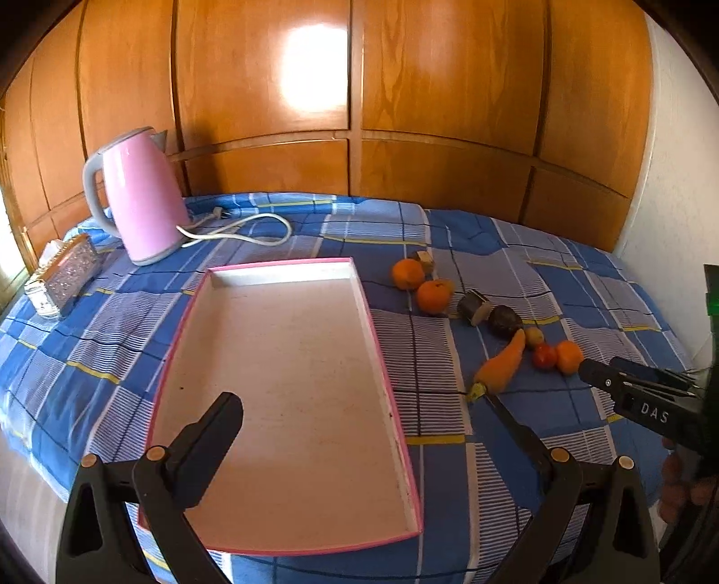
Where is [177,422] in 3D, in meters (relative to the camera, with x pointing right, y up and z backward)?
(-0.154, -0.094, -0.187)

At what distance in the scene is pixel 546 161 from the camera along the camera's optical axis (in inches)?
16.76

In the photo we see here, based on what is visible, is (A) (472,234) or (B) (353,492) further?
(A) (472,234)

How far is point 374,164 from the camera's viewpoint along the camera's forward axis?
48.3 centimetres

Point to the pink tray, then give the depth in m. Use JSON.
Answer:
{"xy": [299, 389], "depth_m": 0.227}

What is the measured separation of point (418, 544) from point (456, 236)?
0.436 metres

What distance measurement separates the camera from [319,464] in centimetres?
17.8

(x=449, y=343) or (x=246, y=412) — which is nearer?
(x=246, y=412)

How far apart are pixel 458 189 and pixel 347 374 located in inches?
18.10

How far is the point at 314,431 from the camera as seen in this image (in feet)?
0.650

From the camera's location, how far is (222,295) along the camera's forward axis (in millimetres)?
314

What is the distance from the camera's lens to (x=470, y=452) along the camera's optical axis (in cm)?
18.5

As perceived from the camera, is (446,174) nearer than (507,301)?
No

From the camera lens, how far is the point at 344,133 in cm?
45.0

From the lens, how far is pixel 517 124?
0.387m

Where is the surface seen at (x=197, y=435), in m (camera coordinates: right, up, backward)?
(-0.050, -0.039, -0.070)

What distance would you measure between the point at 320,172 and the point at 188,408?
47.6 cm
